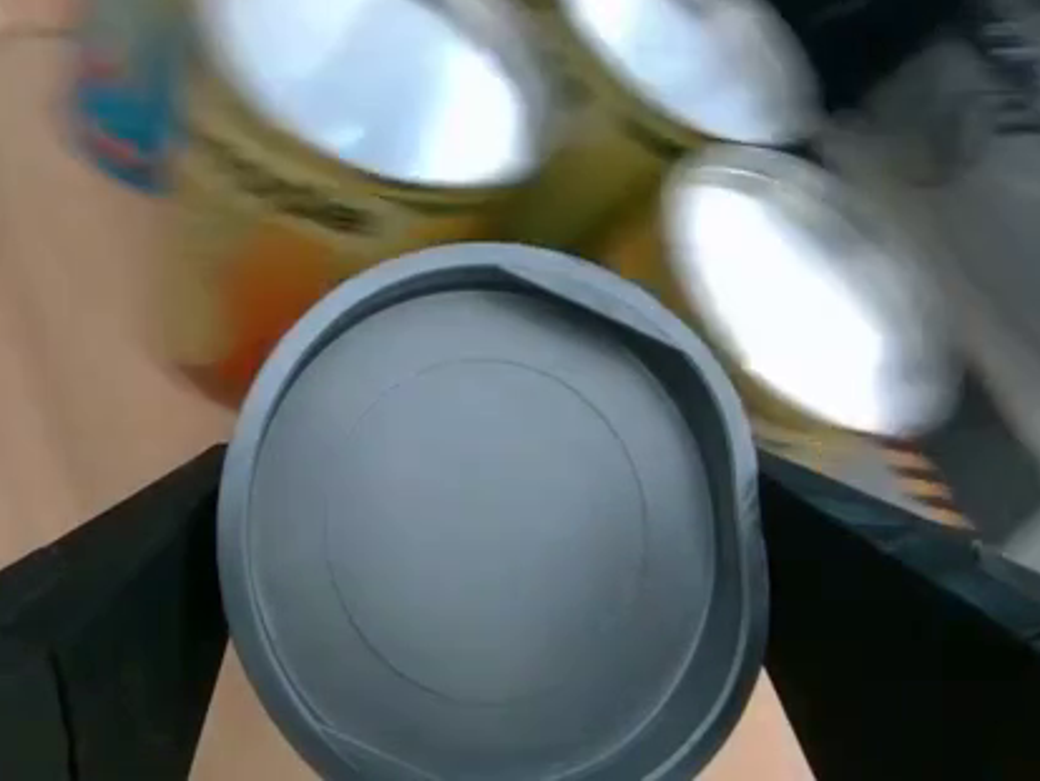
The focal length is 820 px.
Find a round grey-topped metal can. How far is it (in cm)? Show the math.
Location: (496, 553)
Opposite edges: (219, 512), (757, 512)
Size in pixels = 757 - 219 = 538 px
Actual size ≈ 6.1 cm
Depth = focal length * actual size / size in pixels = 820 * 6.1 / 538 = 9.3 cm
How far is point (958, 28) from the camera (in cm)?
218.6
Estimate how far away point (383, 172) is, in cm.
13.7
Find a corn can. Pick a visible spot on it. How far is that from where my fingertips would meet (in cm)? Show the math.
Where the fingertips would meet: pixel (495, 471), depth ≈ 10.9 cm
Corn can: pixel (365, 89), depth ≈ 14.6 cm
Ahead = object depth - fingertip depth = 14.6 - 10.9 = 3.7 cm
Right of the fingertips ≈ -2.0 cm
Down from the fingertips ≈ -6.2 cm
Straight-line distance = sqrt(ahead^2 + right^2 + down^2) = sqrt(3.7^2 + (-2.0)^2 + (-6.2)^2) = 7.5 cm
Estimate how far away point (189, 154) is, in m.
0.156
